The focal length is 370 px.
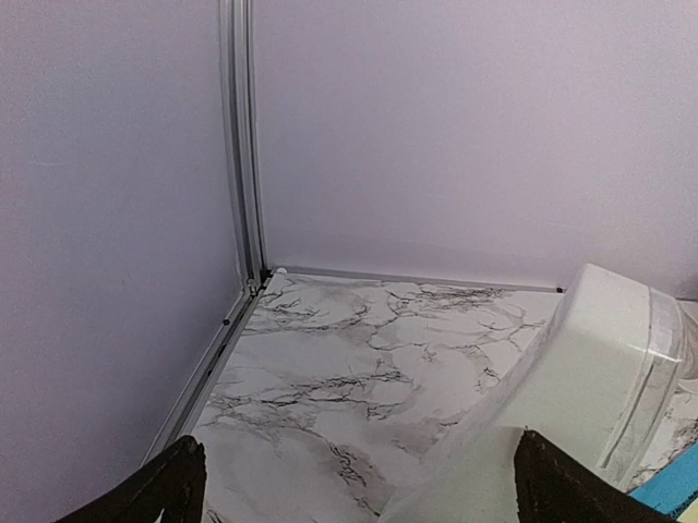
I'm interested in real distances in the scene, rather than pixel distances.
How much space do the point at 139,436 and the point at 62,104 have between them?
10.74 inches

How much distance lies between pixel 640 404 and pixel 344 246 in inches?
16.42

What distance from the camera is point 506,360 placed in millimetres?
338

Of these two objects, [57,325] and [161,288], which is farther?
[161,288]

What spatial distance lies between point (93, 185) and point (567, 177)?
48.6cm

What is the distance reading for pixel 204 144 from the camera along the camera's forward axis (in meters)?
0.354

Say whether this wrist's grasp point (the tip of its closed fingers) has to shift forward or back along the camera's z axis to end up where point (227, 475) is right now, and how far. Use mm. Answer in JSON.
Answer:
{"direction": "forward", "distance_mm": 136}

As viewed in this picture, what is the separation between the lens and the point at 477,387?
309 mm

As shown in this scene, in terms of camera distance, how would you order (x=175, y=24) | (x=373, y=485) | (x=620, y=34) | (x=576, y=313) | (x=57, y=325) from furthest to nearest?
(x=620, y=34)
(x=175, y=24)
(x=373, y=485)
(x=57, y=325)
(x=576, y=313)

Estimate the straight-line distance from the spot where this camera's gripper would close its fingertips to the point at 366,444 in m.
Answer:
0.186

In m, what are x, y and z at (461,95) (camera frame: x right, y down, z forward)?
(0.118, -0.193, 0.368)

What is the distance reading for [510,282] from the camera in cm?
47.3

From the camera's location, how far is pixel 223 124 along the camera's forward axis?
1.278 feet

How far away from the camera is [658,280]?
44.0 centimetres

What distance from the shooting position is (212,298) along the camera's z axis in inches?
16.06

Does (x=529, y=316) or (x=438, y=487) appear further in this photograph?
(x=529, y=316)

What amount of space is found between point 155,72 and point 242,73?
0.460ft

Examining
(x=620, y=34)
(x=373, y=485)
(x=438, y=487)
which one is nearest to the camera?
(x=438, y=487)

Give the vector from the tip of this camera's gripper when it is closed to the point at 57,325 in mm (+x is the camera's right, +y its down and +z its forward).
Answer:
(-194, -17, 89)

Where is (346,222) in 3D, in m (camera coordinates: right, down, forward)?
(-0.012, -0.058, 0.461)

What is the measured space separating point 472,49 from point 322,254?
31.6cm

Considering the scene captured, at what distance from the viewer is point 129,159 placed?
0.242m

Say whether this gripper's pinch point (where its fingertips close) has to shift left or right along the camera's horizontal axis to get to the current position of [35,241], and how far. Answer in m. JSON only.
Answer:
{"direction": "left", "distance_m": 0.190}

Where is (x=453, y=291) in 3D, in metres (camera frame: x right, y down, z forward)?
(0.119, 0.028, 0.441)

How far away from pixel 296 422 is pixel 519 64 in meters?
0.425

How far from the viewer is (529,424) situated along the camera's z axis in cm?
9.1
